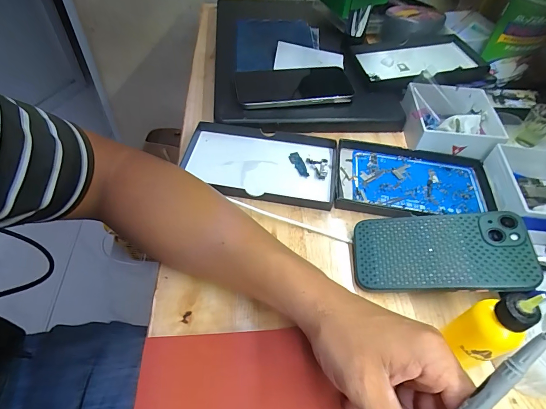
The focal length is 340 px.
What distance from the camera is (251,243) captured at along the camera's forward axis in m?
0.27

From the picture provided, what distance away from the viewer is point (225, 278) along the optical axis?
0.29 metres

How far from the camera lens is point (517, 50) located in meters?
0.51

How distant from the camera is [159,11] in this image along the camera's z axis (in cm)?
88.4

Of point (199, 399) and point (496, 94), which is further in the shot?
point (496, 94)

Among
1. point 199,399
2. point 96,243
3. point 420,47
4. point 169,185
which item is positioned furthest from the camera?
point 96,243

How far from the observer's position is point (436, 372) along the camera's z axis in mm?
195

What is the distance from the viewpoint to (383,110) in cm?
46.2

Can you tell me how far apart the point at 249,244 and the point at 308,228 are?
10.8 centimetres

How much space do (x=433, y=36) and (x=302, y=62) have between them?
0.22 m

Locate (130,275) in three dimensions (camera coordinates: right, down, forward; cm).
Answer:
(-45.0, 22.4, 108.1)

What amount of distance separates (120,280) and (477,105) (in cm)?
104.6

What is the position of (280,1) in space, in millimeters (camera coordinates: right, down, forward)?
(16, -422, 712)

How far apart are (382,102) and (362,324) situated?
348mm

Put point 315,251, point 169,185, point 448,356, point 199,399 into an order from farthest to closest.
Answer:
1. point 315,251
2. point 169,185
3. point 199,399
4. point 448,356

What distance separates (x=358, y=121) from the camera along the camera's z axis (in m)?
0.45

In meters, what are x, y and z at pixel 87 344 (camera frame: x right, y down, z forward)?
(-0.247, 0.187, 0.455)

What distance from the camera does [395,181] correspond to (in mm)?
398

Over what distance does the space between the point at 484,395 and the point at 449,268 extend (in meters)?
0.14

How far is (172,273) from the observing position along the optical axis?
32.0 centimetres

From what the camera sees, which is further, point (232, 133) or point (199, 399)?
point (232, 133)

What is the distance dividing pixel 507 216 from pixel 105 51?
110.0 cm

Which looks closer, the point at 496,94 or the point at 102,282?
the point at 496,94
